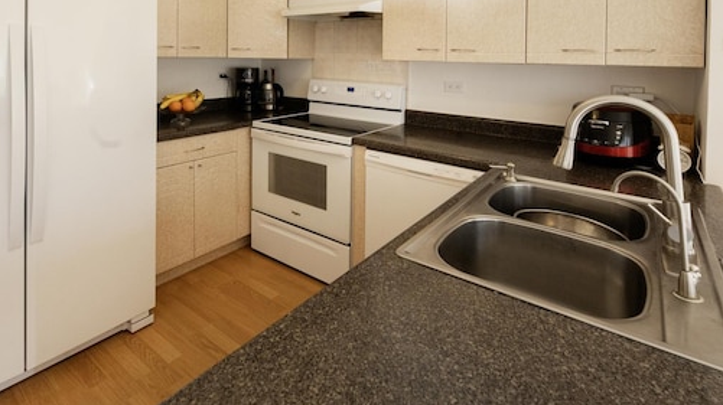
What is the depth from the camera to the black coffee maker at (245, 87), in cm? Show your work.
Edge pixels: (247, 67), (247, 111)
Real size parallel to the image plane ~ 34.9 cm
Size in the image = 111 - 67 = 44 px
Focal length ~ 460 px
Distance = focal length * real size / size in the image = 460 * 34.9 / 44 = 364.9 cm
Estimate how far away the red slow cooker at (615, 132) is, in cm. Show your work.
Edge pixels: (576, 140), (655, 140)
Real size parallel to the image plane ~ 33.8 cm
Size in the image = 655 - 576 = 79 px
Distance = focal length * real size / size in the image = 460 * 33.8 / 79 = 196.8 cm
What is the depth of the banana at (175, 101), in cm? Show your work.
Edge pixels: (159, 107), (191, 93)
Real size parallel to the image plane ~ 22.3 cm
Size in the image = sqrt((191 - 159)**2 + (107 - 93)**2) = 35 px
Distance = focal length * real size / size in the image = 460 * 22.3 / 35 = 293.1 cm
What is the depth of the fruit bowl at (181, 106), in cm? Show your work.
Edge pixels: (158, 104), (203, 104)
Real size parallel to the image plane ~ 28.0 cm
Size in the image = 203 - 158 = 45 px
Distance = focal length * real size / size in the image = 460 * 28.0 / 45 = 286.2 cm
